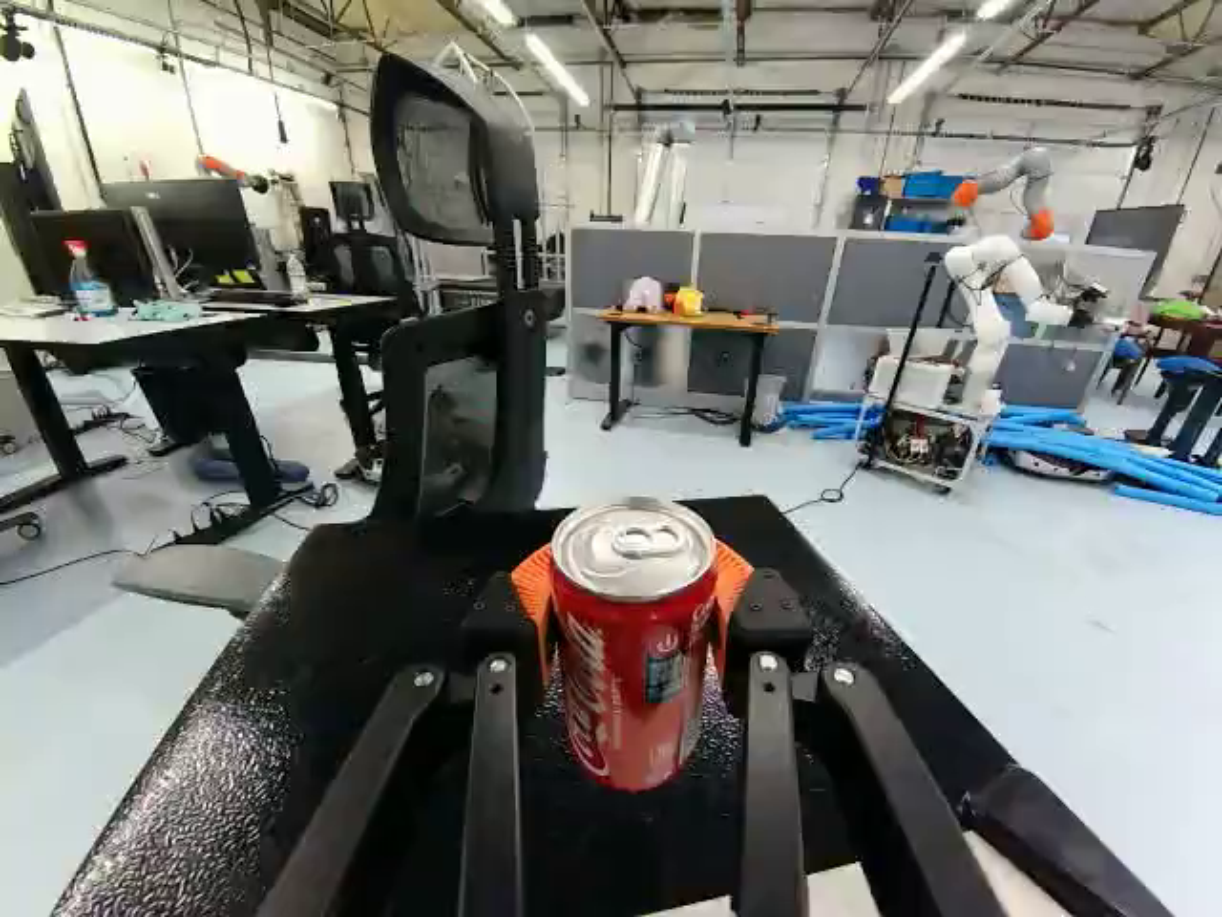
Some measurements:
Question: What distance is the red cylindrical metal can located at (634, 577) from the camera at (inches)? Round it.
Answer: 6

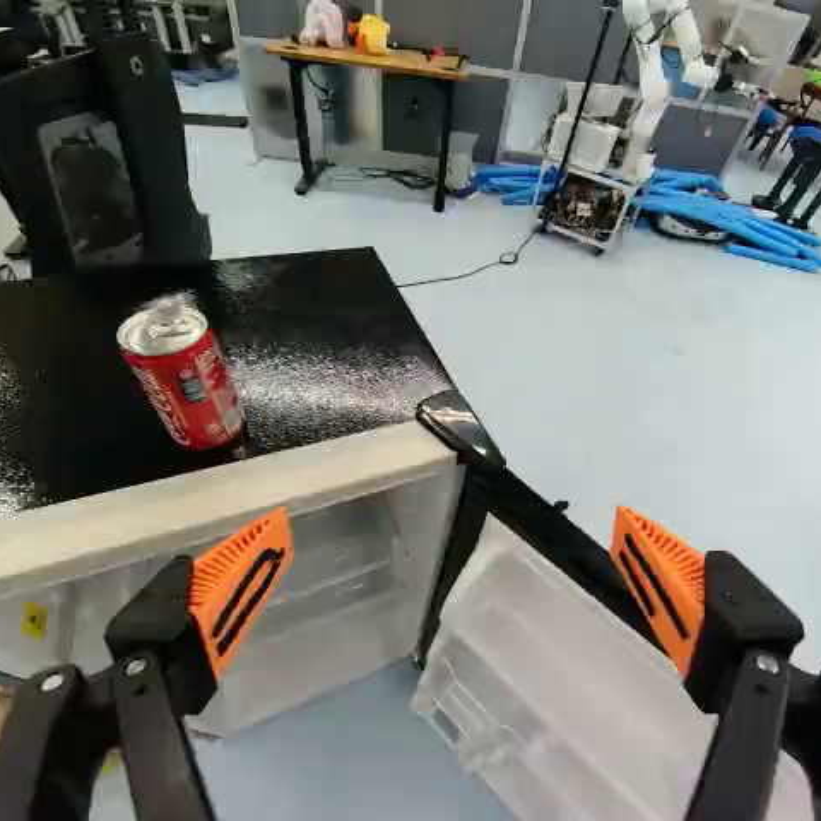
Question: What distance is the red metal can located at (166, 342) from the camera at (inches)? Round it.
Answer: 11

